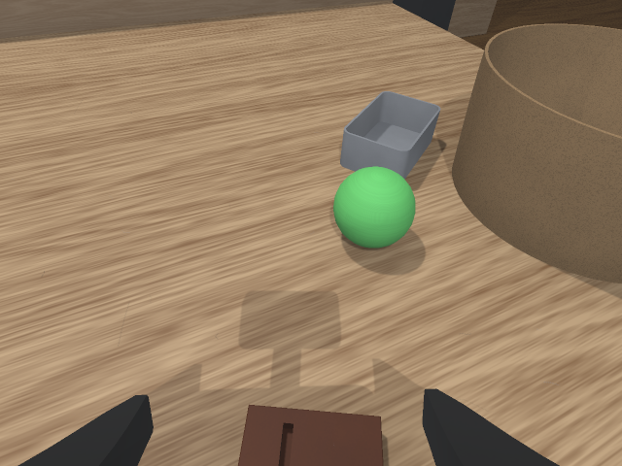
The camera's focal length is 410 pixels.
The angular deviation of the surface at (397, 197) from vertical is 51°.
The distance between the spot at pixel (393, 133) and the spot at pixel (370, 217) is 18.2 centimeters.
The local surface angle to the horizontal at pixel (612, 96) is 87°.
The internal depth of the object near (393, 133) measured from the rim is 3.3 centimeters.
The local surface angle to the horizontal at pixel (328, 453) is 0°.
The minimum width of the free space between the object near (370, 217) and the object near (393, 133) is 4.2 centimeters.
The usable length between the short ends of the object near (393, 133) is 9.2 centimeters.
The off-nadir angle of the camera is 46°.
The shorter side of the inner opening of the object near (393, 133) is 5.7 centimeters.
